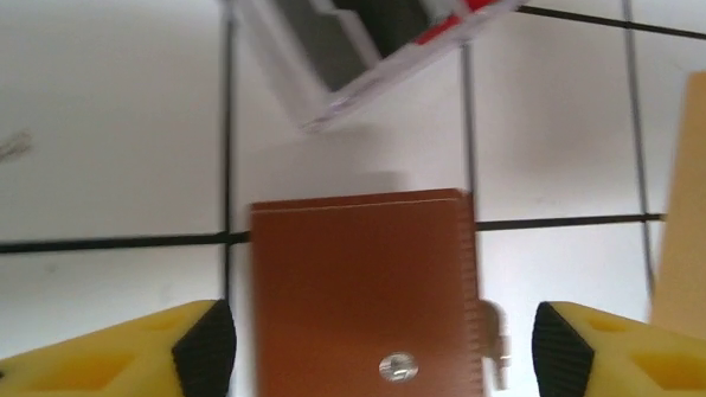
| the supple card holder at 367,294 sideways correction (millimeters) | 4 to the left |
| the supple card holder at 367,294 forward offset from fingertips along the gripper's pointing direction (millimeters) | 41 |
